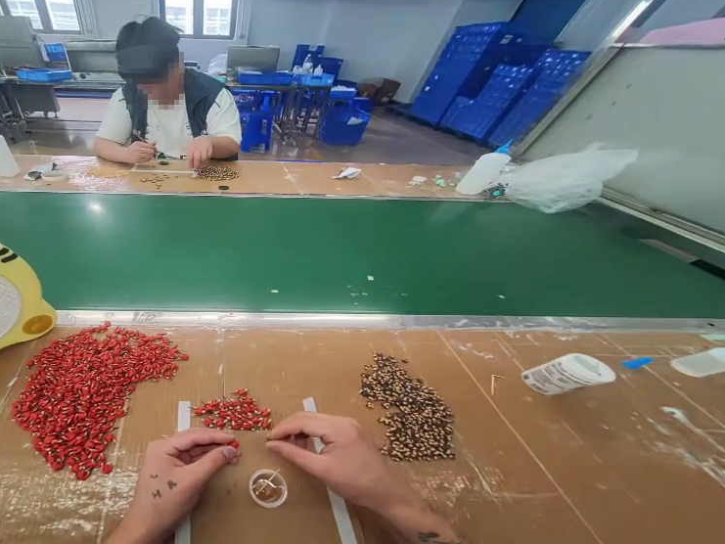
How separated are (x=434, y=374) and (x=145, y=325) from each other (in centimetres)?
45.8

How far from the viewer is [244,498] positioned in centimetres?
30.1

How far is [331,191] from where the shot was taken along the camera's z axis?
3.631 feet

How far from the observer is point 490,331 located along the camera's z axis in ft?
2.323

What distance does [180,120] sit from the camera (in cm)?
103.1

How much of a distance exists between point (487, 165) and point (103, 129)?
1370mm

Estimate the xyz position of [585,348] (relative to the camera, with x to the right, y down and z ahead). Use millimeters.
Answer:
(339, 178, 757)

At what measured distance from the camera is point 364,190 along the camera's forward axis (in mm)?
1178

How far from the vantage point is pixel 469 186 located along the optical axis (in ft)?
4.468

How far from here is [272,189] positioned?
101.8cm

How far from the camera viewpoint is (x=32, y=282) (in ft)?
0.861

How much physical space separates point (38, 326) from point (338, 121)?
14.410 feet

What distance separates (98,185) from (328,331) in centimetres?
91.6

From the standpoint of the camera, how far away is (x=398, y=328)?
62.0 cm

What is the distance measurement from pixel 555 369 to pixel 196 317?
52.4 centimetres

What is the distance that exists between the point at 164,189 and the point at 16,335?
2.493ft

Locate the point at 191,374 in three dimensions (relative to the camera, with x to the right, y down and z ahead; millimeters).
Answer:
(-222, 196, 380)

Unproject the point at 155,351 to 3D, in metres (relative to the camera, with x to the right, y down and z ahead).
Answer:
(-0.283, 0.158, 0.375)
